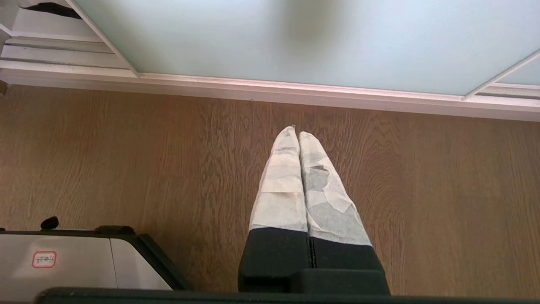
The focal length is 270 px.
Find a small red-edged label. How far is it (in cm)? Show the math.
Pixel: (44, 261)
Endpoints: (32, 259), (55, 259)
Size in pixels = 55 − 32 = 23 px
Physical size ≈ 3.5 cm
Distance = focal length × physical size / size in pixels = 270 × 3.5 / 23 = 41.1 cm
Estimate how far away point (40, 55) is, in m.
0.69
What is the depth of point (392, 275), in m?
0.68
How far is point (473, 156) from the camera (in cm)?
75.5
